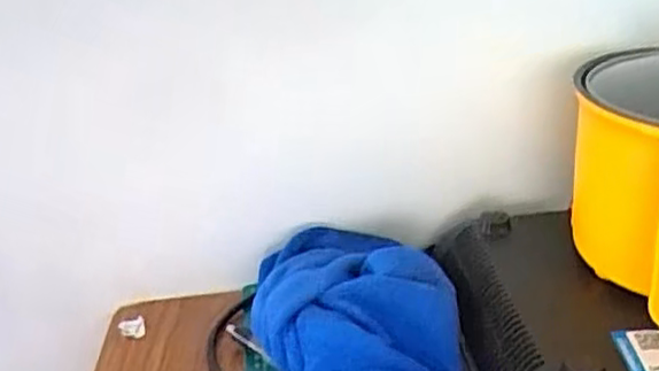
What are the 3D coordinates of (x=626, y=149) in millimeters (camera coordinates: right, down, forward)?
(172, -21, 448)

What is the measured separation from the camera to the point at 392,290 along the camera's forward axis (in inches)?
20.21

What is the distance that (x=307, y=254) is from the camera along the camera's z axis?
0.572 m

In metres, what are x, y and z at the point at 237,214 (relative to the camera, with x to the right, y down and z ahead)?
(-0.087, 0.028, 0.760)

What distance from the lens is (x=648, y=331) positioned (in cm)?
46.3

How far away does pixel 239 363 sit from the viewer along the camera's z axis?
558mm

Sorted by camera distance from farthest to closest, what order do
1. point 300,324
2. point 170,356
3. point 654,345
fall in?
point 170,356
point 300,324
point 654,345

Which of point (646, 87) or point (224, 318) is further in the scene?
point (224, 318)

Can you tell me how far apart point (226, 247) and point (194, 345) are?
0.676ft

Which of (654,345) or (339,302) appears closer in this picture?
(654,345)

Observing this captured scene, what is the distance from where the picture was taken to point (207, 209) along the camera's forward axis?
2.489 feet

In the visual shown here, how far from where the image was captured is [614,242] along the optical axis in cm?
48.3

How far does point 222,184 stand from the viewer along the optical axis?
731 mm

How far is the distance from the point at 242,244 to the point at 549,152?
30.8cm

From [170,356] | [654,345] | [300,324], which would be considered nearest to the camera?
[654,345]

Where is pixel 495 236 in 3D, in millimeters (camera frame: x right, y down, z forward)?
(125, 38, 588)

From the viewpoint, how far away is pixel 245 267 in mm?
806

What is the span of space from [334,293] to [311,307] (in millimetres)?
17

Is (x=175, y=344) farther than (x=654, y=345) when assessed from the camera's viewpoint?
Yes

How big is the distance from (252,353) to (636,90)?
325 millimetres

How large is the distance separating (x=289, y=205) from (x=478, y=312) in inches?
10.19

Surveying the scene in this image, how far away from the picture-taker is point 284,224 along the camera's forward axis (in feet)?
2.501

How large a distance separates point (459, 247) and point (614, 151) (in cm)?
16.8
